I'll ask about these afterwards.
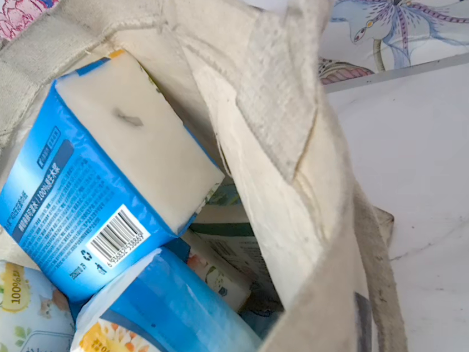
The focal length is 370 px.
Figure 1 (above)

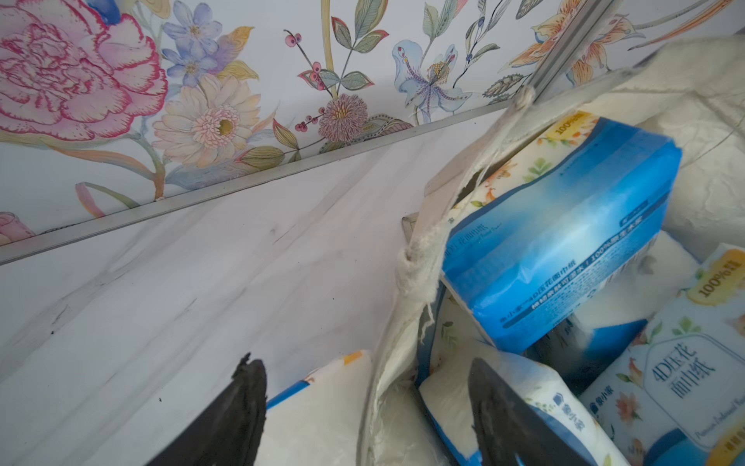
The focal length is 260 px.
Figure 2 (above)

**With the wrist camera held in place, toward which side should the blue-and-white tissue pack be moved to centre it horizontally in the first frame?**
right

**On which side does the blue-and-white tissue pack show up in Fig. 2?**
right

